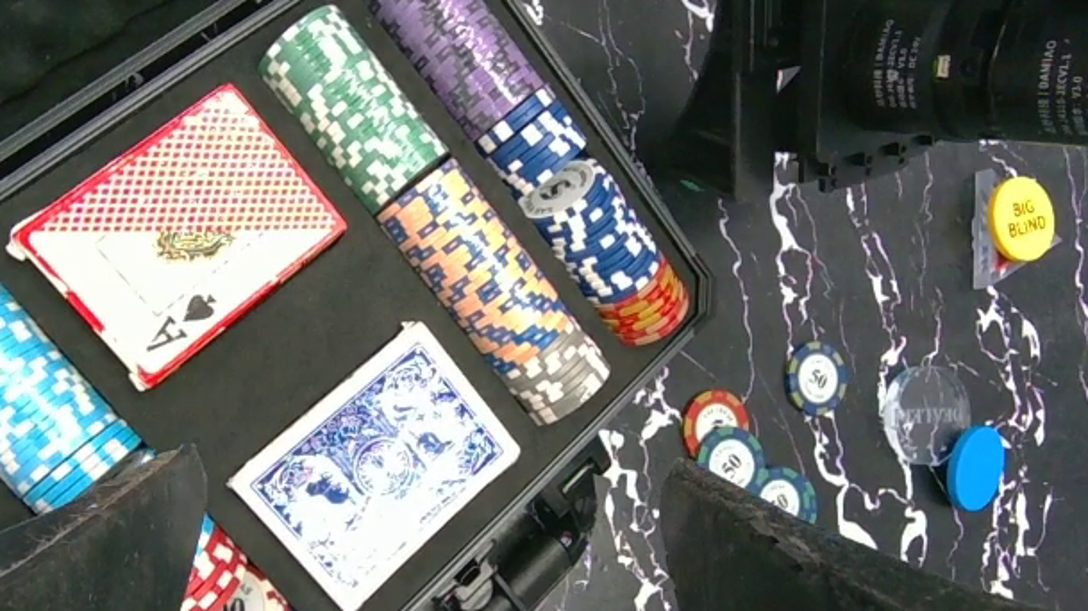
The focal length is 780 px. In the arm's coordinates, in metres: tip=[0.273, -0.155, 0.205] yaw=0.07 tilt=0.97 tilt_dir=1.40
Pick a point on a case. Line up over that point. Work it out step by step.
Case: at (327, 318)
Going straight down, the gripper lands at: (308, 442)
Error right in the image: about 0.007 m
Error up in the image: about 0.045 m
Image right, in the arm's axes = (cos(yaw), sin(yaw)) = (cos(0.07), sin(0.07)) = (0.998, 0.070)
Image up, in the arm's axes = (-sin(yaw), cos(yaw)) = (-0.070, 0.998)
Move = error right * image right + error up * image up = 0.007 * (0.998, 0.070) + 0.045 * (-0.070, 0.998) = (0.004, 0.045) m
New position = tip + move = (0.273, -0.155) + (0.004, 0.045) = (0.277, -0.110) m
Length of the move = sqrt(0.004^2 + 0.045^2) = 0.045 m
Already lined up (within 0.02 m)? 0.045 >= 0.02, so no
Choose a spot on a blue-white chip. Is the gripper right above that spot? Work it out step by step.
Blue-white chip: at (817, 376)
Going straight down, the gripper lands at: (308, 442)
Error right in the image: about 0.284 m
Error up in the image: about 0.032 m
Image right, in the arm's axes = (cos(yaw), sin(yaw)) = (cos(0.07), sin(0.07)) = (0.998, 0.070)
Image up, in the arm's axes = (-sin(yaw), cos(yaw)) = (-0.070, 0.998)
Move = error right * image right + error up * image up = 0.284 * (0.998, 0.070) + 0.032 * (-0.070, 0.998) = (0.281, 0.052) m
New position = tip + move = (0.273, -0.155) + (0.281, 0.052) = (0.554, -0.103) m
Length of the move = sqrt(0.281^2 + 0.052^2) = 0.286 m
Lined up (within 0.02 m)? 0.286 >= 0.02, so no
